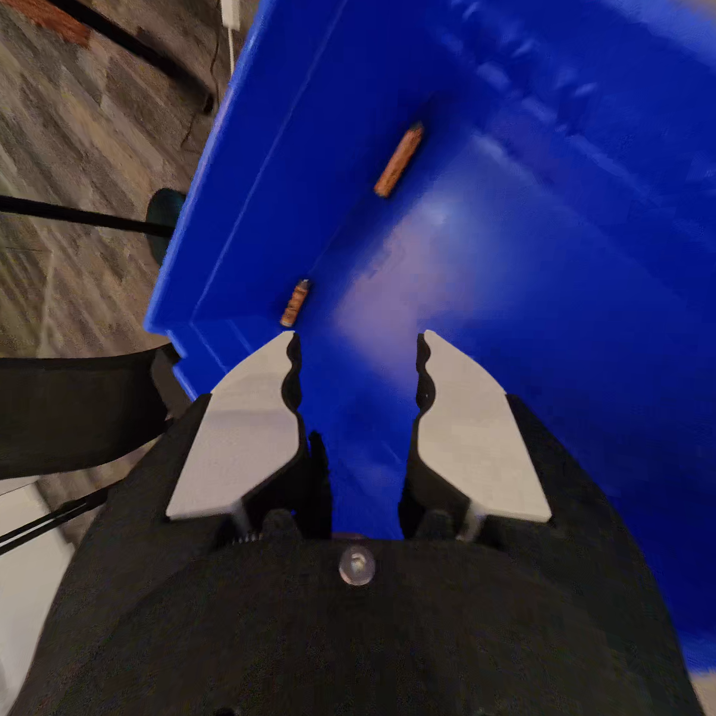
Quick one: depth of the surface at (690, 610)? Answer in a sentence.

The range from the camera to the surface at (690, 610) is 0.133 meters.

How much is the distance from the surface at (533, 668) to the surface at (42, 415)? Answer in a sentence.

The straight-line distance between the surface at (533, 668) and the surface at (42, 415) is 0.996 meters.

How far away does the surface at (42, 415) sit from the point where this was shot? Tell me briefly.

The camera depth at the surface at (42, 415) is 0.691 meters.

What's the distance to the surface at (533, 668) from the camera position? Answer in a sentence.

The surface at (533, 668) has a depth from the camera of 0.039 meters.

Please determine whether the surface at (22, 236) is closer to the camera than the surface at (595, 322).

nope

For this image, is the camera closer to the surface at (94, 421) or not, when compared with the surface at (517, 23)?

nope

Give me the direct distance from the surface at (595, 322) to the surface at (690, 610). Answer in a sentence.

A straight line from the surface at (595, 322) to the surface at (690, 610) would be 0.134 meters long.

